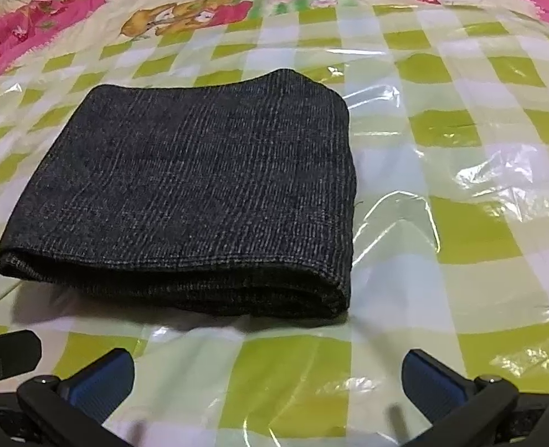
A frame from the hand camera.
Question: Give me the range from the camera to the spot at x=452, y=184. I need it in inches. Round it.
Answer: 11 in, roughly.

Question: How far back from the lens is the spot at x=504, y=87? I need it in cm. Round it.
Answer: It's roughly 35 cm from the lens.

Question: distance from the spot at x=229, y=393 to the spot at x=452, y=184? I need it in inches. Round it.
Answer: About 8 in apart.

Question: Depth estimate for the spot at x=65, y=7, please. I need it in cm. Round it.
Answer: 105 cm from the camera.

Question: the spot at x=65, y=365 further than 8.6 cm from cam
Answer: yes

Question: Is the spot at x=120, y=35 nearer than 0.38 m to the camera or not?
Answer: no

